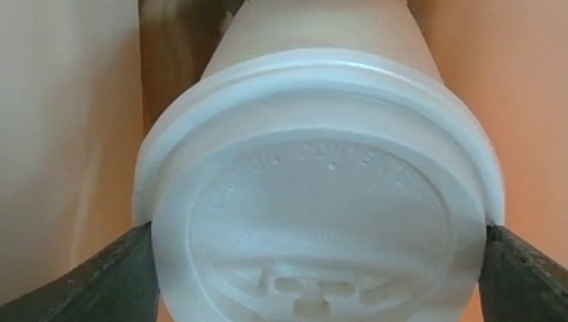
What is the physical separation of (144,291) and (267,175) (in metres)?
0.03

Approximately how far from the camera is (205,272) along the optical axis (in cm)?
14.6

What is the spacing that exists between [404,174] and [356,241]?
0.02 m

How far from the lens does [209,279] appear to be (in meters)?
0.15

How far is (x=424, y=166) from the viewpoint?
0.13m

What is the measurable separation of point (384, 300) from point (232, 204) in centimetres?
4.3

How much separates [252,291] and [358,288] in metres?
0.02

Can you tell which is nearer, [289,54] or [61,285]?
[61,285]

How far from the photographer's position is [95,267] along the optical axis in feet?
0.38

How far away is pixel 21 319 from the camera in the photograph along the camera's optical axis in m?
0.09

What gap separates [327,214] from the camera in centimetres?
13.5

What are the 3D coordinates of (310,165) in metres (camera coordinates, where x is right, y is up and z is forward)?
(0.006, -0.001, 0.128)

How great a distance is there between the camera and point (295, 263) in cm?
14.3

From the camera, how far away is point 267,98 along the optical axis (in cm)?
12.8

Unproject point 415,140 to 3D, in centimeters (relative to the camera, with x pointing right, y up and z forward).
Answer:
(2.6, 0.4, 12.5)

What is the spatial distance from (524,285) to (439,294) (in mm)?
40

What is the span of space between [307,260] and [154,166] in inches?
1.53

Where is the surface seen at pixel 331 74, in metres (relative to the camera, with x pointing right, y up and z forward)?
(0.009, 0.017, 0.125)

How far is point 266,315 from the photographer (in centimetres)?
15.2
